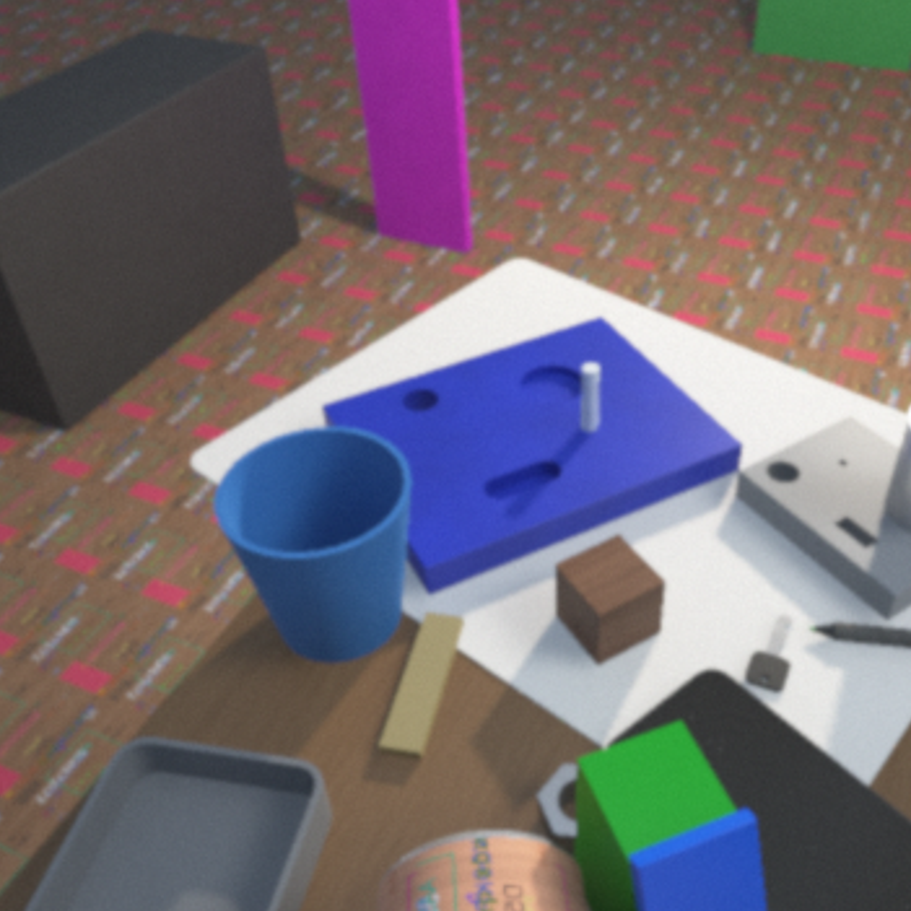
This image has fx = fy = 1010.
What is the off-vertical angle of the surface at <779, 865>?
90°.

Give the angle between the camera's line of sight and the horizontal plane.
40°.

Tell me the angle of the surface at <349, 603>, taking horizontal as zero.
81°.

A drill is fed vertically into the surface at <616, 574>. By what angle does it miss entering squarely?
0°.

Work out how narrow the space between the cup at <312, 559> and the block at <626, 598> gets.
72 mm.

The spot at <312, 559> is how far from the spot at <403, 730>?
92 mm.

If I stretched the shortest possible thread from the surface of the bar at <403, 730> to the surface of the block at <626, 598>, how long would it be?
46 mm.

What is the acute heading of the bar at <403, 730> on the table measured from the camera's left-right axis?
76°.

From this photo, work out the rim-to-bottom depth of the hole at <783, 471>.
14 mm.

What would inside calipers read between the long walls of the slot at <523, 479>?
18 mm.

